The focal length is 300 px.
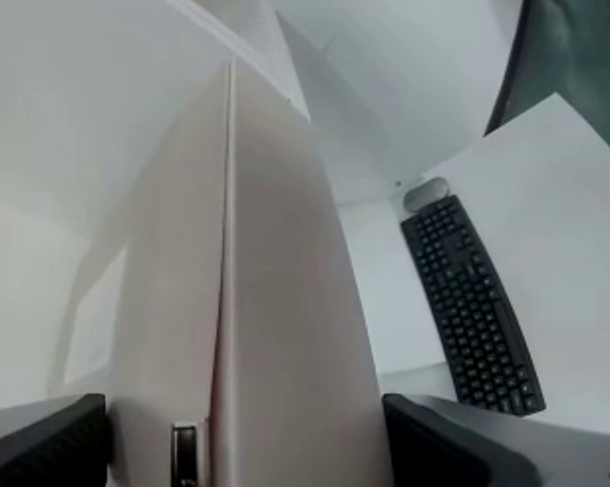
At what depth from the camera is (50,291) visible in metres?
0.205

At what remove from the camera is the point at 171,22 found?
0.133 meters

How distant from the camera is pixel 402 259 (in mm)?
636

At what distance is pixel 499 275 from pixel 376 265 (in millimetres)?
240

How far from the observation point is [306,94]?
49.0 centimetres

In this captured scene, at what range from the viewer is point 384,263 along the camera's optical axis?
641 millimetres

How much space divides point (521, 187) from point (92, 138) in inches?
27.82

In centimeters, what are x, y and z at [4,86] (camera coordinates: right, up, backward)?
(-19.1, 10.9, -12.4)

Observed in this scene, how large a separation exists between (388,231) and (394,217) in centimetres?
4.1

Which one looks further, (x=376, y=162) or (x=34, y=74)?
(x=376, y=162)

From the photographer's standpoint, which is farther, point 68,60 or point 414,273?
point 414,273

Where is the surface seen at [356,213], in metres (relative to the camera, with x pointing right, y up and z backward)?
(0.125, 0.071, -0.726)

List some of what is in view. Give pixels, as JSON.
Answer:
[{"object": "box", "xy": [265, 344]}]

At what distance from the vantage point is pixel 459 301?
532 mm

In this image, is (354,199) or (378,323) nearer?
(378,323)

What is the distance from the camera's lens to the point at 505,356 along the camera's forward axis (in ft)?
1.467

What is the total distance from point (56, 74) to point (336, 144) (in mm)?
511

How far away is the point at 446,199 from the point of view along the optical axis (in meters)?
0.629
